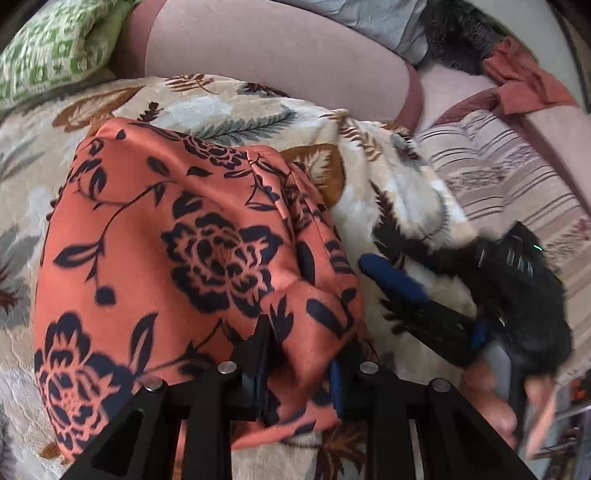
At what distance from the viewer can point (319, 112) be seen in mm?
422

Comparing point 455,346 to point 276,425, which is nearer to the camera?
point 276,425

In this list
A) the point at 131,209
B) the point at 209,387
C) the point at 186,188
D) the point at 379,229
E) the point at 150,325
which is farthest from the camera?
the point at 379,229

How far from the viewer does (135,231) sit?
10.3 cm

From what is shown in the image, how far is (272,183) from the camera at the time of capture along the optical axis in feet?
0.58

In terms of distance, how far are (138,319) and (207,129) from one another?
26.7 cm

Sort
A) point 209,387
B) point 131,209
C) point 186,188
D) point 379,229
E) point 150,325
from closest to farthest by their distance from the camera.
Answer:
point 209,387 → point 150,325 → point 131,209 → point 186,188 → point 379,229

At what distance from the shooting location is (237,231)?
13.9cm

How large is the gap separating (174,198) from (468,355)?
0.24 meters

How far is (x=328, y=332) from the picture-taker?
0.295ft

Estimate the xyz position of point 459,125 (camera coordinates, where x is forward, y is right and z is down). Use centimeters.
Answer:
(52.3, 47.1, -34.5)

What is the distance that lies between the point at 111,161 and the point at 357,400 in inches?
7.29

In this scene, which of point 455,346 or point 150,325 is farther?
point 455,346

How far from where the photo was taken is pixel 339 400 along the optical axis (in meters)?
0.07

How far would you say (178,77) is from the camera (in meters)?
0.34

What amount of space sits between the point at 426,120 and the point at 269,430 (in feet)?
2.46

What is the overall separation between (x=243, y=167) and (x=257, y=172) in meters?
0.01

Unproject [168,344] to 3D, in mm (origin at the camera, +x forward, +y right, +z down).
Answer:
(85, -54, 43)

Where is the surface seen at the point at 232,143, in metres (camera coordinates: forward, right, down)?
(0.278, -0.078, -0.122)

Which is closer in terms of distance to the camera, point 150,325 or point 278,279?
point 150,325

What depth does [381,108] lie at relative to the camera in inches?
20.49

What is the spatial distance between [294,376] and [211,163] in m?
0.15

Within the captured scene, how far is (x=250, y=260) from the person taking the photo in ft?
0.43
